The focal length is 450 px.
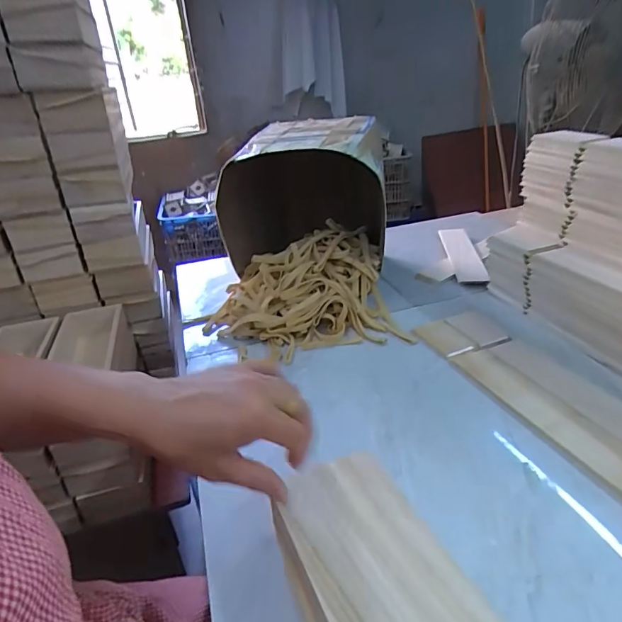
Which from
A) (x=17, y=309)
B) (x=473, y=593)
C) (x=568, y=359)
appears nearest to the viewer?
(x=473, y=593)

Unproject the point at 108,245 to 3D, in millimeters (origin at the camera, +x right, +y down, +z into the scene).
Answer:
(-378, -122, 833)

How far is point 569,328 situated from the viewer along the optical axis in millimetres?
646

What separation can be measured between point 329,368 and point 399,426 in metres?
0.153

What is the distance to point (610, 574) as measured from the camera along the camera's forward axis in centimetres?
36.3

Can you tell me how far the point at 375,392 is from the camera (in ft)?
1.980

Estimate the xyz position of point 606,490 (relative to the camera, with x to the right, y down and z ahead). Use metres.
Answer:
(0.285, 0.173, 0.430)

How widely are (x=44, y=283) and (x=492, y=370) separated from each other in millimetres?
780

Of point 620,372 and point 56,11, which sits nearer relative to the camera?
point 620,372

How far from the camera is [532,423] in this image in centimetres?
51.3

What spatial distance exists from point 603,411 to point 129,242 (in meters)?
0.790

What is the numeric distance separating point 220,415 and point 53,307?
688mm

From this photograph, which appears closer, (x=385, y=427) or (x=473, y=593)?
(x=473, y=593)

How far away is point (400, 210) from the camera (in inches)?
88.59

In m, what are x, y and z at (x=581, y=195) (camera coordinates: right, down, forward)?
(0.394, -0.168, 0.648)

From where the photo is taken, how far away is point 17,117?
698 mm

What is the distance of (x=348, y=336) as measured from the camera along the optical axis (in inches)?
27.74

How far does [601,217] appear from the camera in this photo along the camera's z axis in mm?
624

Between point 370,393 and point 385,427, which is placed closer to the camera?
point 385,427

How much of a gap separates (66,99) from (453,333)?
709 mm

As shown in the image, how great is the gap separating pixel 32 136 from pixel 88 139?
8.1cm

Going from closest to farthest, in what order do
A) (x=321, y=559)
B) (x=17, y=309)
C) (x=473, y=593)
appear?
1. (x=473, y=593)
2. (x=321, y=559)
3. (x=17, y=309)

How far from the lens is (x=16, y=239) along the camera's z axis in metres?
0.777
